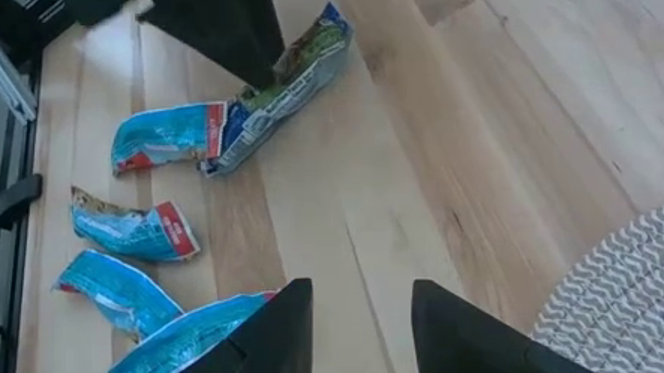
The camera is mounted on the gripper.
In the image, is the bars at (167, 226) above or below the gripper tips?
The bars at (167, 226) appears above the gripper tips in the image.

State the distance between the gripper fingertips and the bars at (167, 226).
The fingertips are 21.0 cm from the bars at (167, 226).

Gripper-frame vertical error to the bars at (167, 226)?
For the arm to point straight at the bars at (167, 226), its up/down shift in the gripper frame is 5.4 cm down.

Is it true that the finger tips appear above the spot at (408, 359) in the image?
Yes.

